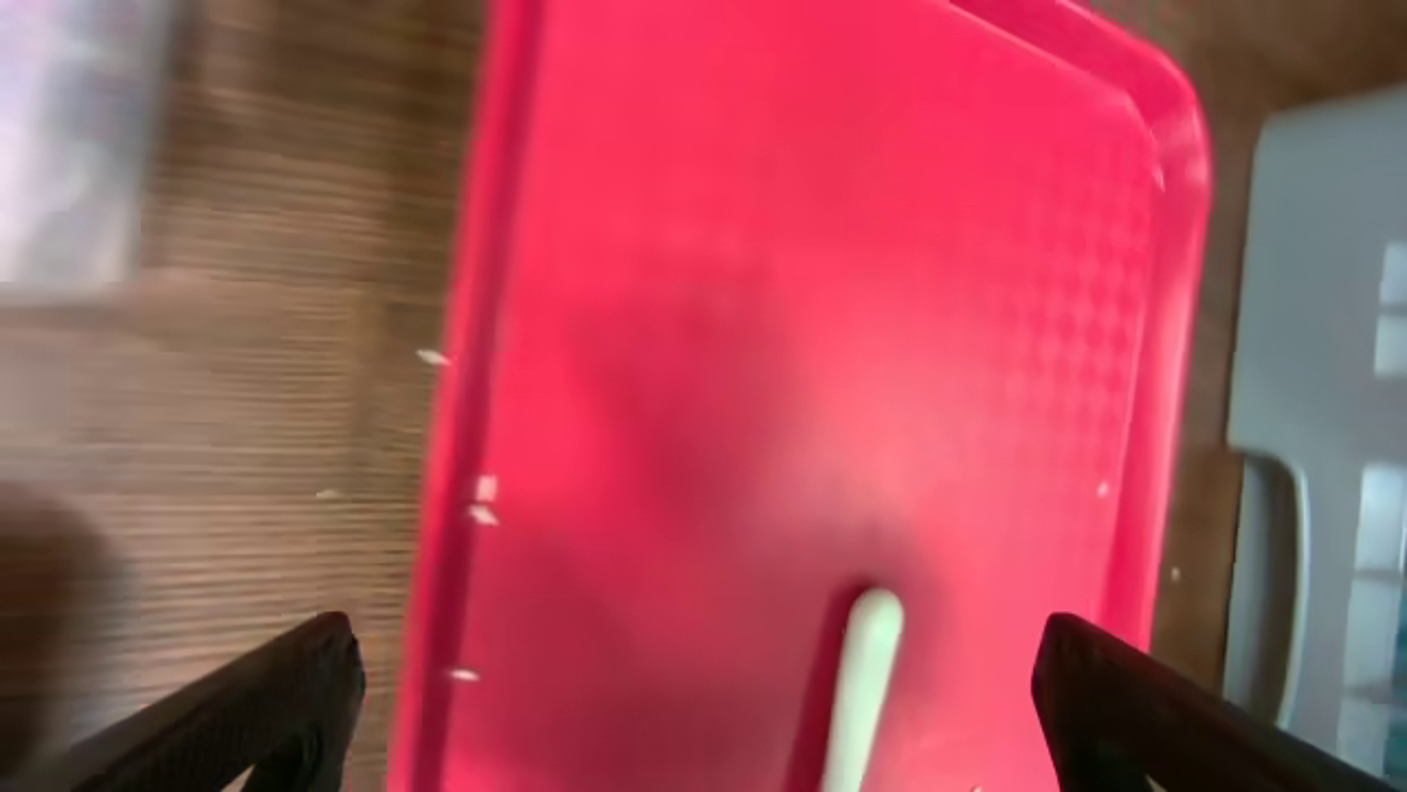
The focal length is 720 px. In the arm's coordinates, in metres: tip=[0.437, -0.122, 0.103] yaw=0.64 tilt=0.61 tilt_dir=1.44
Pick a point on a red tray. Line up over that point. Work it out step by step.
Red tray: pixel (838, 212)
Where the gripper would land: (521, 510)
Offset right in the picture ~ 0.103 m
Offset up in the picture ~ 0.092 m
Picture right, in the arm's axes = (cos(yaw), sin(yaw)) = (cos(0.64), sin(0.64)) = (0.802, 0.597)
Picture up, in the arm's axes = (-sin(yaw), cos(yaw)) = (-0.597, 0.802)
Move = offset right * picture right + offset up * picture up = 0.103 * (0.802, 0.597) + 0.092 * (-0.597, 0.802) = (0.028, 0.135) m
New position = tip + move = (0.437, -0.122) + (0.028, 0.135) = (0.465, 0.013) m
Length of the move = sqrt(0.028**2 + 0.135**2) = 0.138 m
Lined up before moving (within 0.02 m)? 0.138 >= 0.02, so no
